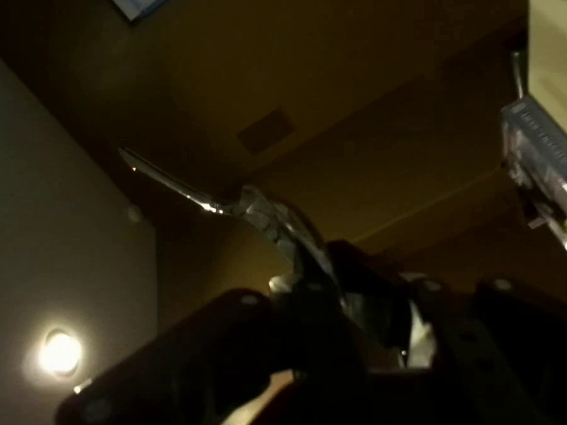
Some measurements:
How much distance separates the camera from the point at column 59, row 385? Round it. About 1.8 meters from the camera.
1 meter — is the point at column 159, row 83 closer than that to the camera? Yes or no? no
In terms of distance from the camera, by what margin does the point at column 202, row 286 exceed the point at column 385, row 236? Round it. Looks like 0.4 meters.
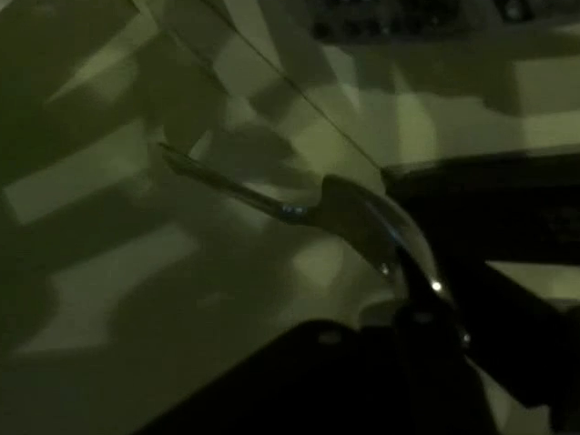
How much distance separates the camera from the point at column 372, row 3? Round it. About 0.2 meters from the camera.
0.2 meters — is the point at column 545, row 172 closer than that to the camera? Yes or no? no
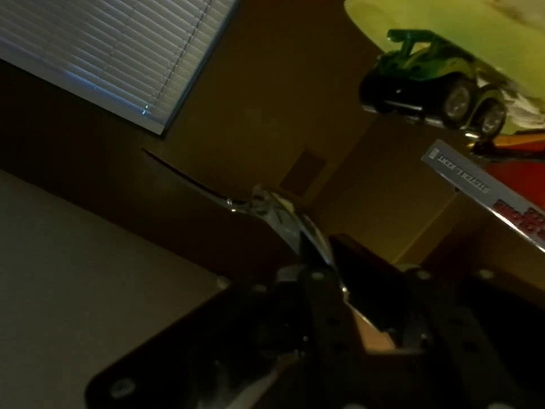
How much distance separates the camera from the point at column 301, row 110? Round it. About 2.3 meters from the camera.
4 meters — is the point at column 85, row 158 closer than that to the camera? Yes or no? yes
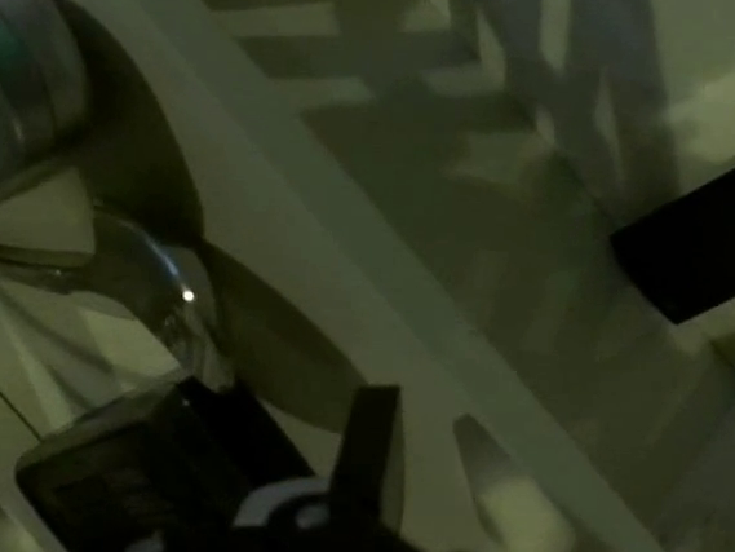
How much distance separates the camera from the point at column 246, row 270? Round it. About 0.2 meters from the camera.
0.22 meters — is the point at column 612, row 163 closer than that to the camera? Yes or no? no
